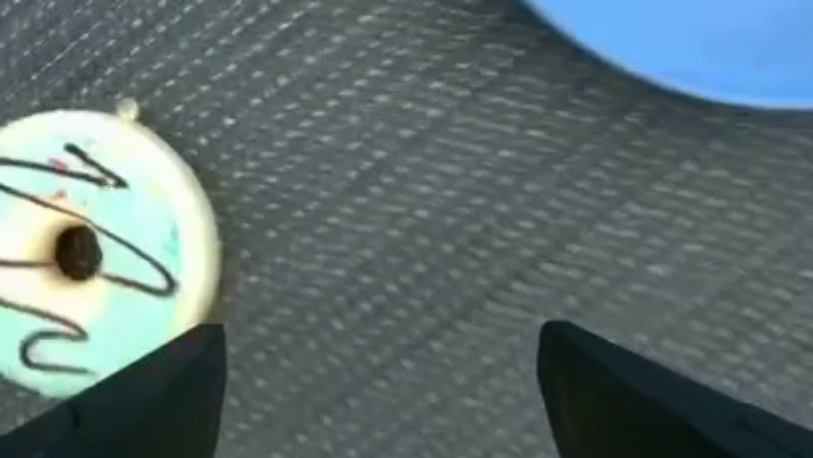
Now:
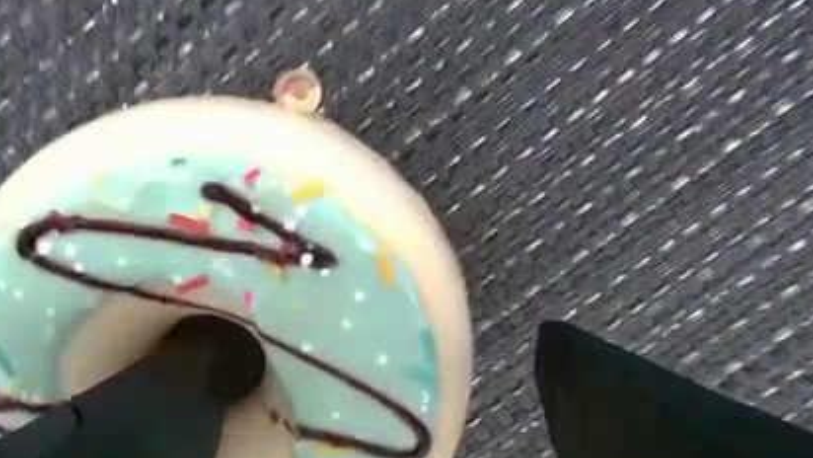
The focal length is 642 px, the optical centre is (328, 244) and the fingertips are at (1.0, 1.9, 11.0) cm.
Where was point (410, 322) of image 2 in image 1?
[164, 219]
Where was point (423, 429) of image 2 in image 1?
[170, 278]
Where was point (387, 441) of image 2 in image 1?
[153, 284]
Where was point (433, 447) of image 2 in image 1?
[179, 292]
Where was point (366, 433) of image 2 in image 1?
[142, 279]
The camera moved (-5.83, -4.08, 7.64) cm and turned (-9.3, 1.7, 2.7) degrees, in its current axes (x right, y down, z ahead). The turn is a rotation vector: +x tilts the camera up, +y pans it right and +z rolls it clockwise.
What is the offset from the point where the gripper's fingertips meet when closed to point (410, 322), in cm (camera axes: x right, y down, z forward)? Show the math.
Match in image 1: (164, 219)
Lens distortion: small
Without the rotation = (164, 219) rotated by (9.3, -1.7, -2.7) degrees = (137, 121)
Parallax in x = 137 - 410 = -273 px
Pixels from centre = 137 - 328 = -191 px
Depth = (focal length · move right - pixels from centre · move ahead) / parallax = (642 · (-5.83) - (-191) · 7.64) / (-273) = (-3742.86 - (-1459.24)) / (-273) = -2283.62 / (-273) = 8.4 cm
Right of the camera = (x - centre x) · depth / focal length = (410 - 328) · 8.4 / 642 = 1.1 cm
Down from the camera = (y - centre y) · depth / focal length = (322 - 244) · 8.4 / 642 = 1.0 cm
Offset = (right, down, depth) - fingertips = (1.1, 1.0, 8.4) - (1.0, 1.9, 11.0) = (0.1, -0.9, -2.6) cm
Is that point where the fingertips would close? maybe
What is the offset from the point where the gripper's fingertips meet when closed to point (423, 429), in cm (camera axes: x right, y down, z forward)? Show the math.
Match in image 1: (170, 278)
Lens distortion: small
Without the rotation = (170, 278) rotated by (9.3, -1.7, -2.7) degrees = (148, 181)
Parallax in x = 148 - 423 = -275 px
Pixels from centre = 148 - 328 = -180 px
Depth = (focal length · move right - pixels from centre · move ahead) / parallax = (642 · (-5.83) - (-180) · 7.64) / (-275) = (-3742.86 - (-1375.2)) / (-275) = -2367.66 / (-275) = 8.6 cm
Right of the camera = (x - centre x) · depth / focal length = (423 - 328) · 8.6 / 642 = 1.3 cm
Down from the camera = (y - centre y) · depth / focal length = (429 - 244) · 8.6 / 642 = 2.5 cm
Offset = (right, down, depth) - fingertips = (1.3, 2.5, 8.6) - (1.0, 1.9, 11.0) = (0.3, 0.6, -2.4) cm
Is that point where the fingertips would close? yes
